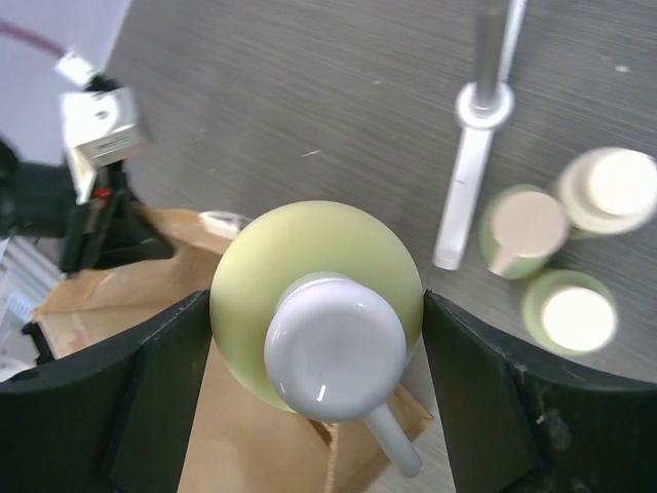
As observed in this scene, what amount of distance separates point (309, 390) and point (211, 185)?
0.544m

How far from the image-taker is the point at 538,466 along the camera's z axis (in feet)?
0.222

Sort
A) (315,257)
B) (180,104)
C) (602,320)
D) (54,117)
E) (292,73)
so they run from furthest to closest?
(54,117) → (180,104) → (292,73) → (602,320) → (315,257)

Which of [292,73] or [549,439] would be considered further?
[292,73]

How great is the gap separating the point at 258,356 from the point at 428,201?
0.396 m

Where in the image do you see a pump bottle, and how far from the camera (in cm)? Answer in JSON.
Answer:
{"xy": [308, 247], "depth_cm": 13.1}

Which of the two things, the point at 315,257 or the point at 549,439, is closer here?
the point at 549,439

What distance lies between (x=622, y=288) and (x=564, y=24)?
29.0 centimetres

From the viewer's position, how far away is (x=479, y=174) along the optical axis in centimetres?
44.7

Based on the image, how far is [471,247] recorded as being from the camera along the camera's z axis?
0.468m

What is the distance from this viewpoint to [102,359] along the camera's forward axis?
3.28 inches

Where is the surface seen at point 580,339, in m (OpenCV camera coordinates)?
(0.188, 0.064, 0.292)

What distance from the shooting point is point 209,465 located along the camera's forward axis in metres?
0.381

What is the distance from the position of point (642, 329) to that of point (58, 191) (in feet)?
1.777

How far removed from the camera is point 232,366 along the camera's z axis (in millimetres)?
140

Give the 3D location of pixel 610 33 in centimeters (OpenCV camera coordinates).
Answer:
(30.1, -22.8, 41.9)

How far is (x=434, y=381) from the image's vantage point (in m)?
0.130

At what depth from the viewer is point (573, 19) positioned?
43.1 centimetres
